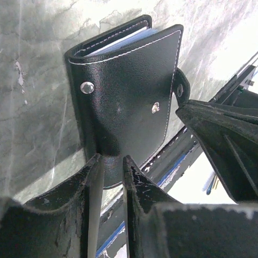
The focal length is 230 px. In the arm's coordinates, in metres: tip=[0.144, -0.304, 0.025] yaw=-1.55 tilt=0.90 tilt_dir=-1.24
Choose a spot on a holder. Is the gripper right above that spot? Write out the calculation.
Holder: at (126, 97)
Spot straight below the gripper: (107, 154)
Gap right in the picture ~ 0.015 m
Gap up in the picture ~ 0.037 m
Picture right, in the arm's axes = (cos(yaw), sin(yaw)) = (cos(-1.55), sin(-1.55)) = (0.021, -1.000)
Picture up, in the arm's axes = (-sin(yaw), cos(yaw)) = (1.000, 0.021)
Move = gap right * picture right + gap up * picture up = 0.015 * (0.021, -1.000) + 0.037 * (1.000, 0.021) = (0.037, -0.014) m
New position = tip + move = (0.144, -0.304) + (0.037, -0.014) = (0.181, -0.318) m
Distance to move = sqrt(0.037**2 + (-0.014)**2) = 0.040 m
Lined up (within 0.02 m)? 0.040 >= 0.02, so no
